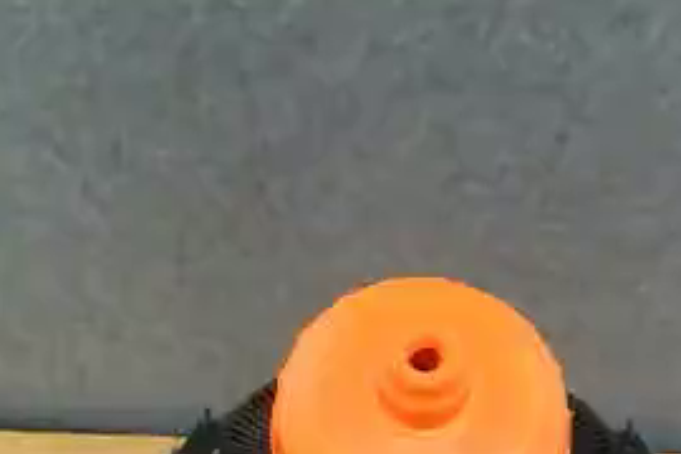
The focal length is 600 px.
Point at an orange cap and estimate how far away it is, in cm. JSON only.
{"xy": [419, 417], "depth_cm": 12.1}
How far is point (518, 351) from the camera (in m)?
0.14
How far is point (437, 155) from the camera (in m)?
0.43
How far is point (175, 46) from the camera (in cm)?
38.2
